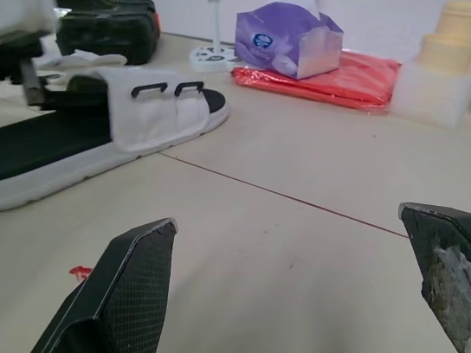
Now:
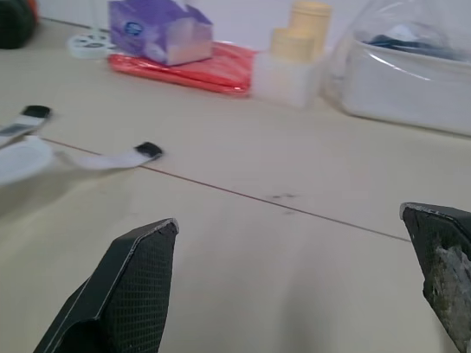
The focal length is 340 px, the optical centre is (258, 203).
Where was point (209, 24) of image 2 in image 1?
[341, 32]
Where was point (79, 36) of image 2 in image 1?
[199, 50]
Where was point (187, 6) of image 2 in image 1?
[320, 14]
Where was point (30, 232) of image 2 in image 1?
[197, 283]
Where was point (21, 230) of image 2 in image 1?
[187, 280]
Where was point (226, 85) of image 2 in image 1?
[362, 100]
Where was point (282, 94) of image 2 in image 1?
[430, 111]
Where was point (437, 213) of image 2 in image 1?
on the gripper
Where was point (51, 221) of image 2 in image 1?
[216, 269]
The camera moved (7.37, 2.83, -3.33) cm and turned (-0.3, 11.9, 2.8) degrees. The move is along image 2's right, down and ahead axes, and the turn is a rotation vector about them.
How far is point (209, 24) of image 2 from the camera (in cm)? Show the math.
Match in image 1: (341, 32)
Lens distortion: small
Corrected for the turn = (341, 32) rotated by (0.3, -11.9, -2.8) degrees = (261, 32)
Shift in x = 261 − 209 = 52 px
Pixels from centre = 261 − 258 = 3 px
Depth = (focal length × move right − pixels from centre × move ahead) ÷ shift = (340 × 7.37 − 3 × (-3.33)) ÷ 52 = (2505.8 − (-9.99)) ÷ 52 = 2515.79 ÷ 52 = 48.4 cm
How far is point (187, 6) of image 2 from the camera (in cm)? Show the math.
Match in image 1: (320, 14)
Lens distortion: small
Corrected for the turn = (320, 14) rotated by (0.3, -11.9, -2.8) degrees = (240, 13)
Shift in x = 240 − 187 = 53 px
Pixels from centre = 240 − 258 = -18 px
Depth = (focal length × move right − pixels from centre × move ahead) ÷ shift = (340 × 7.37 − (-18) × (-3.33)) ÷ 53 = (2505.8 − 59.94) ÷ 53 = 2445.86 ÷ 53 = 46.1 cm
